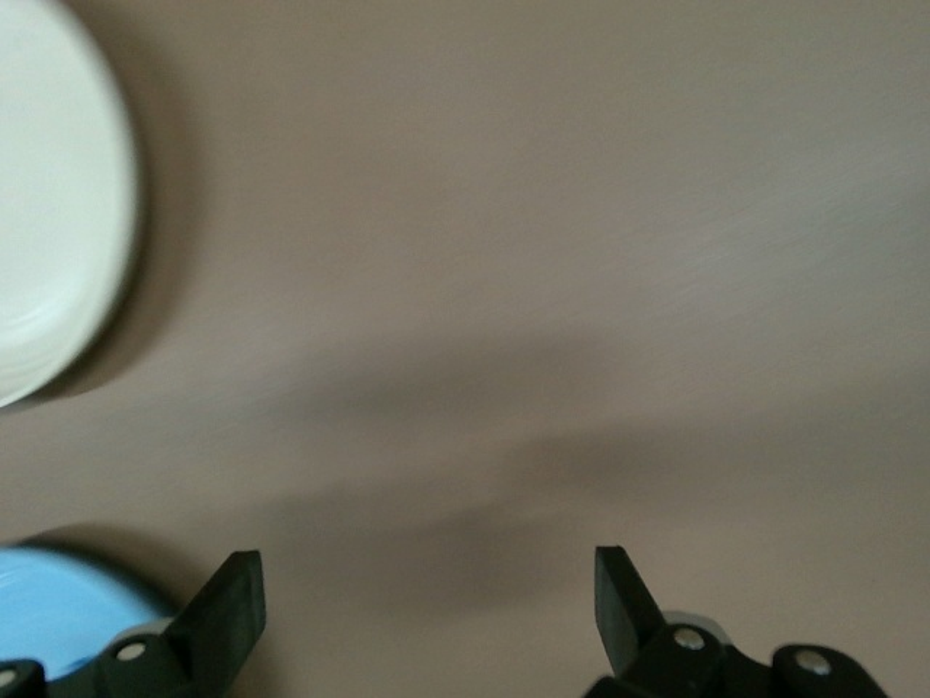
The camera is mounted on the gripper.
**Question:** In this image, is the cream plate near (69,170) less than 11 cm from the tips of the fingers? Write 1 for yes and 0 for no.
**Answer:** 0

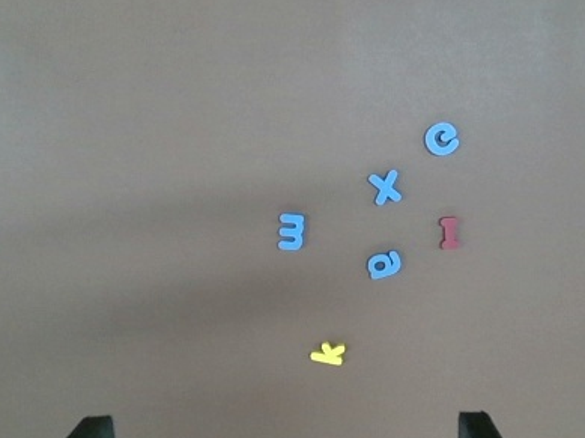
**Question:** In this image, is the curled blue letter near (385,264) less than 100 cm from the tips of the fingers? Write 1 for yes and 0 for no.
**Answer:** 1

